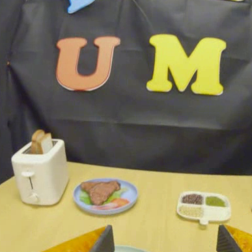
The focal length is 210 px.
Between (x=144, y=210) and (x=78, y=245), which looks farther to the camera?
(x=144, y=210)

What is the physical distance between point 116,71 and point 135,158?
47.5cm

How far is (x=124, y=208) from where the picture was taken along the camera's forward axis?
544 mm

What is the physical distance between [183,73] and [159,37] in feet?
0.754

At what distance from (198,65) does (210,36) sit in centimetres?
17.9

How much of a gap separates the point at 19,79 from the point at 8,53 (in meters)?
0.193

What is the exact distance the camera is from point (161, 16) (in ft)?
2.825

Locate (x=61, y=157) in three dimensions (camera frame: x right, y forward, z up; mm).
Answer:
(-206, 626, -109)

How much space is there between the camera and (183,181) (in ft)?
2.495

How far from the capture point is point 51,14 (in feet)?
3.043

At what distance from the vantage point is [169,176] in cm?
81.6

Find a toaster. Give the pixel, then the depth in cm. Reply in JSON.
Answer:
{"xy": [39, 171], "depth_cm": 50.8}

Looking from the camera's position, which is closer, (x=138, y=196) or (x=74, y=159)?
(x=138, y=196)

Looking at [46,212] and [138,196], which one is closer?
[46,212]

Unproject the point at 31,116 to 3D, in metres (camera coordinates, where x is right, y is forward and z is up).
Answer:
(-0.514, 1.040, 0.060)

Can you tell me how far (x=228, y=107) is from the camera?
2.852 ft

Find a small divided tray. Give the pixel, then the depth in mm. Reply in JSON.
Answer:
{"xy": [204, 206], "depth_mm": 537}

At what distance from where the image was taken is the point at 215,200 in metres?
0.564

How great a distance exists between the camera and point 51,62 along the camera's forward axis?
0.976 m
